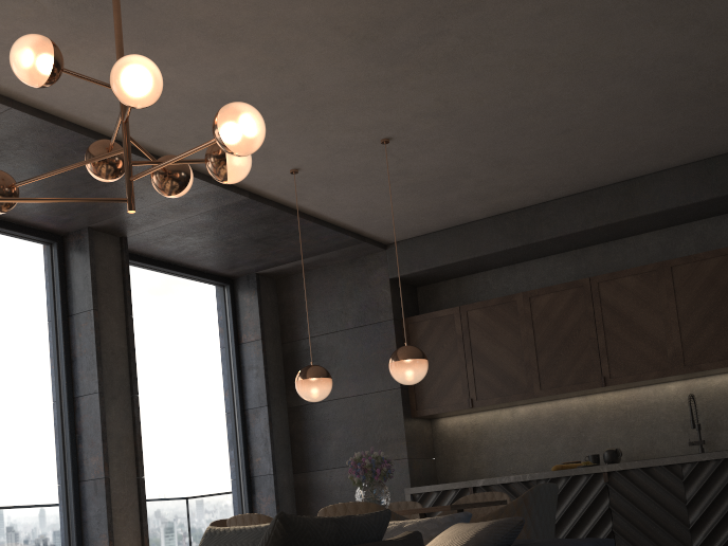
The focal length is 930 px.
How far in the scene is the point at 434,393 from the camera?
783 cm

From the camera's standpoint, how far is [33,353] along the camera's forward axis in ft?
21.4

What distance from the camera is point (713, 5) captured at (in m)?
4.77

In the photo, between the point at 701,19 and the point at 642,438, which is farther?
the point at 642,438

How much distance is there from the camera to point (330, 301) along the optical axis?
27.5 feet

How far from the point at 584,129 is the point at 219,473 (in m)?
4.09

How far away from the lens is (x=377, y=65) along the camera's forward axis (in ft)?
16.5

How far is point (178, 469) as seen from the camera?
7.45 meters

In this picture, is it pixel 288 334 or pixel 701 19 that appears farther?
pixel 288 334

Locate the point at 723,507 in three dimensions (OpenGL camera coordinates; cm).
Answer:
(249, -161, -624)

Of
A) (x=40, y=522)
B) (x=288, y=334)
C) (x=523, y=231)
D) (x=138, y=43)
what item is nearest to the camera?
(x=138, y=43)

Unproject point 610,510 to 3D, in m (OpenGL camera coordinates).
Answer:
(1.81, -1.73, -6.64)

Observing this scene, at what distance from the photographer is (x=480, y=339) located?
7.69 meters

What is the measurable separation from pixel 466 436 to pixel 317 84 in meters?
3.85

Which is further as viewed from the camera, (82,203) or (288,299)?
(288,299)

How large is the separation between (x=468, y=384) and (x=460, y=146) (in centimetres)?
228

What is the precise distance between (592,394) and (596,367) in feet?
1.38

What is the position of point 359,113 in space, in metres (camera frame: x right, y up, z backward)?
(-0.02, 0.91, -5.59)

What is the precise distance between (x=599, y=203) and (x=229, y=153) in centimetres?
435

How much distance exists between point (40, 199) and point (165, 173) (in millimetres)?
680

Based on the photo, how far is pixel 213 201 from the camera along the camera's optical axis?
260 inches

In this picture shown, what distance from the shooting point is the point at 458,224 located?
7.82m

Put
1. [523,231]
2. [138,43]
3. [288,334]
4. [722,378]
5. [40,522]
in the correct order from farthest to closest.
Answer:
[288,334] → [523,231] → [722,378] → [40,522] → [138,43]
